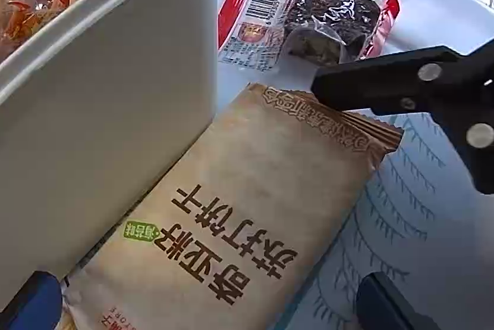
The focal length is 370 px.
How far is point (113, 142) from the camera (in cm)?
9.4
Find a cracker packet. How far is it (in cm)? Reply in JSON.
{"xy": [200, 268], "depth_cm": 11.1}
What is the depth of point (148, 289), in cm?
11.0
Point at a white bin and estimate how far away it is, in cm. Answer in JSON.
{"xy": [78, 123], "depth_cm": 7.7}
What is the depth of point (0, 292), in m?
0.09
